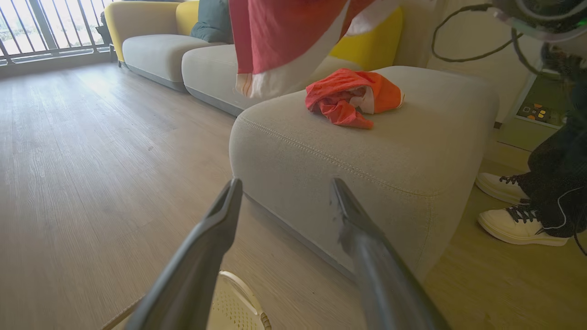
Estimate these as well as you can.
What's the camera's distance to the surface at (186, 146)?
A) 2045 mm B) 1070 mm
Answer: B)
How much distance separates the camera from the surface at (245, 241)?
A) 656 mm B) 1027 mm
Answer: A)
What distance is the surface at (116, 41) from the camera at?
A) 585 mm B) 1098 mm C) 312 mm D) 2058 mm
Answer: D)
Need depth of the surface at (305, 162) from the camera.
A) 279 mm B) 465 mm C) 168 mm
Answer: B)
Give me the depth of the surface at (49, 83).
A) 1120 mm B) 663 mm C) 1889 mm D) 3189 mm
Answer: C)
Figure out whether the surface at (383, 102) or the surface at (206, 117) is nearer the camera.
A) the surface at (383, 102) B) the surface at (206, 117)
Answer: A)
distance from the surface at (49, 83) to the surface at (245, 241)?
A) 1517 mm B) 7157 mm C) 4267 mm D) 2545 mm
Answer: D)
